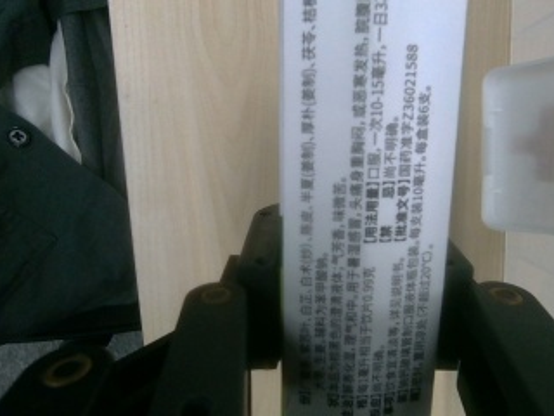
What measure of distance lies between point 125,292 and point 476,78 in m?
0.320

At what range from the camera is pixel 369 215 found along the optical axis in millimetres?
64

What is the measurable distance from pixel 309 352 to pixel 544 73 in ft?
0.452

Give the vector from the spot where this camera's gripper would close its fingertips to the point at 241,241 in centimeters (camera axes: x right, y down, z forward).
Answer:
(-3.7, 1.4, 11.7)

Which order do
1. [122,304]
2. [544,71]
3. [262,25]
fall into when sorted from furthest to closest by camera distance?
[122,304]
[262,25]
[544,71]

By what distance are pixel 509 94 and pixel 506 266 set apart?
126mm

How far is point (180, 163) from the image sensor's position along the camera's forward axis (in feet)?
0.729

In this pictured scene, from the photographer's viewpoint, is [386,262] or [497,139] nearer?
[386,262]

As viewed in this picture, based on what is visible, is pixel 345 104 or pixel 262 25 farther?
pixel 262 25

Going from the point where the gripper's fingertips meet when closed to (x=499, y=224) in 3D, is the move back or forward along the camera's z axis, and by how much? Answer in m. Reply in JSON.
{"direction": "forward", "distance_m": 0.049}

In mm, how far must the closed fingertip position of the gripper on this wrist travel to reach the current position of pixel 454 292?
43

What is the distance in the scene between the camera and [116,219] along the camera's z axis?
0.309 meters

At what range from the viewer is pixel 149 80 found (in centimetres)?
21.5

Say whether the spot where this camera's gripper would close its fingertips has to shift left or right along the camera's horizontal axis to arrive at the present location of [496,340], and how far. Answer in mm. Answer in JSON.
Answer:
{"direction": "right", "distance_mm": 19}

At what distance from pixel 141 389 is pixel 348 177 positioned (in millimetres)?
51

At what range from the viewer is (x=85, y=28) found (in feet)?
0.980

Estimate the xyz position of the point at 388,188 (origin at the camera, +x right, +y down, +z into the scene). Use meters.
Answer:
(0.019, -0.003, 0.063)

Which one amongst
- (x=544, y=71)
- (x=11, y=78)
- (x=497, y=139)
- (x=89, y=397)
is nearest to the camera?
(x=89, y=397)

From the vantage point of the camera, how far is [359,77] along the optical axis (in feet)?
0.196

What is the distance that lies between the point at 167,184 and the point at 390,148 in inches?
7.18

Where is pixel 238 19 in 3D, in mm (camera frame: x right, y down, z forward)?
(-21, -103, 208)

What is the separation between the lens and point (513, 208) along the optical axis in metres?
0.154

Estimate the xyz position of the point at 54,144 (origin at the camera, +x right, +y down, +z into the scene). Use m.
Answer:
(-0.171, -0.049, 0.300)

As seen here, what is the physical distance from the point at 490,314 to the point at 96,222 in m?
0.304

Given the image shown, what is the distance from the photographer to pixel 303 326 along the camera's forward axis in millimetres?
71

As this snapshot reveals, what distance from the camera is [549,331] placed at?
2.31 inches

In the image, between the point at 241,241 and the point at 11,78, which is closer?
the point at 241,241
